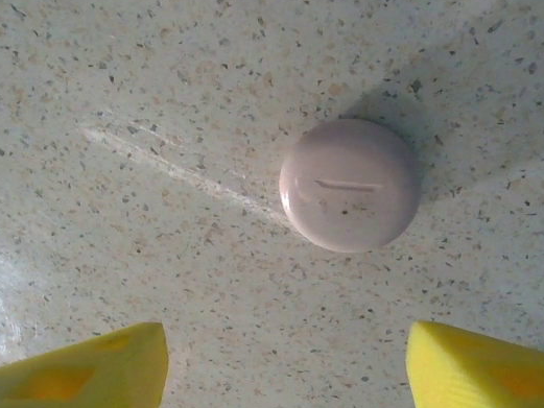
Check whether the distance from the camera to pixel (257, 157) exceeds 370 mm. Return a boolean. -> false
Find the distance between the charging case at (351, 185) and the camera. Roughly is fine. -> 134 mm
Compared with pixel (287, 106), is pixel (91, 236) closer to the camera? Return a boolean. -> false
